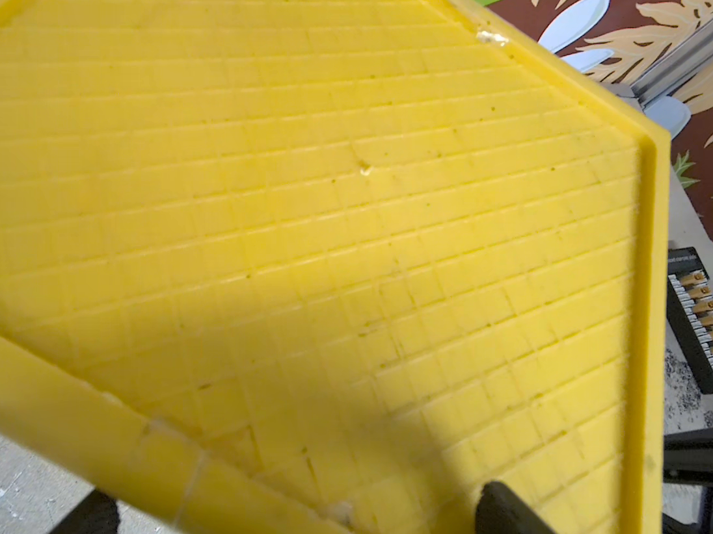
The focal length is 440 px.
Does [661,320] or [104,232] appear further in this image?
[661,320]

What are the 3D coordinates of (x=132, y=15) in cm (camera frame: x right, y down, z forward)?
(-6.1, -6.4, 11.1)

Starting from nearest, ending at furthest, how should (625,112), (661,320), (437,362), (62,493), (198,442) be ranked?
1. (198,442)
2. (437,362)
3. (661,320)
4. (625,112)
5. (62,493)

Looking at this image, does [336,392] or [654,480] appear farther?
[654,480]

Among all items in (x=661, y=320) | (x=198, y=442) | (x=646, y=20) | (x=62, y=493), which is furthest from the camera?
(x=646, y=20)

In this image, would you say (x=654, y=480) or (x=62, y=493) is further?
(x=62, y=493)

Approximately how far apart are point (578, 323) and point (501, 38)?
0.329ft

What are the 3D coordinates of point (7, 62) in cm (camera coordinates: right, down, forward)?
(-8.2, -4.5, 9.2)

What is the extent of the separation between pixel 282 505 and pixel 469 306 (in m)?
0.068

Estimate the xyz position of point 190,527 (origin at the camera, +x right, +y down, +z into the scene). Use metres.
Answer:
(-0.030, 0.044, 0.077)

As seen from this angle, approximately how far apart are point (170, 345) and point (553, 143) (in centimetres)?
14.3

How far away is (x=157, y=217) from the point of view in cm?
9.5

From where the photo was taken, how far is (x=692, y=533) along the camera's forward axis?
0.730 feet

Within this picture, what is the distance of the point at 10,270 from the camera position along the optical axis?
3.09 inches

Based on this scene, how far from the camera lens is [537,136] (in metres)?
0.161

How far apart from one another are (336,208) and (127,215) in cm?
5.2

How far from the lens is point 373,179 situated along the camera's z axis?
12.5cm

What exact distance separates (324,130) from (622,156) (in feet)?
0.391

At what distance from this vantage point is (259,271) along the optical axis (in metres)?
0.101

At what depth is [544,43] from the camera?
1.819 ft

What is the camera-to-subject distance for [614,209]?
0.163 metres

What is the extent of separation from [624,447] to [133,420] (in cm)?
12.3

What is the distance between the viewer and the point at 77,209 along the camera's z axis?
0.088 metres
